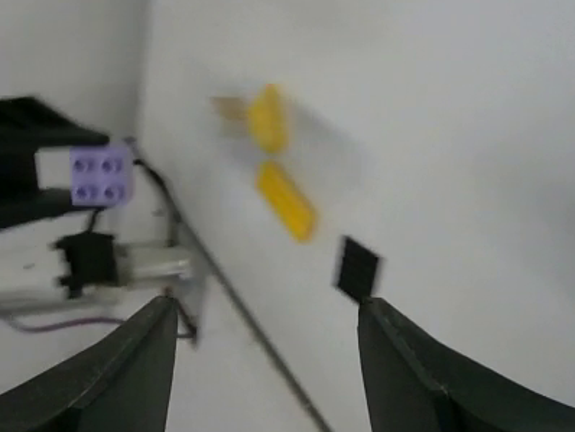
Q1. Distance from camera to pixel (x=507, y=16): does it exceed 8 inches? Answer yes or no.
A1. Yes.

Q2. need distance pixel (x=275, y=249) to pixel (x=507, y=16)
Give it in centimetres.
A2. That's roughly 31.7 centimetres.

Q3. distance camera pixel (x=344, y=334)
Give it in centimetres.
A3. That's 48.0 centimetres.

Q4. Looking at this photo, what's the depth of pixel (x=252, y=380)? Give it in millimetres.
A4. 621 millimetres or so.

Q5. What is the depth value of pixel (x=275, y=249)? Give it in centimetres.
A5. The depth is 57.3 centimetres.

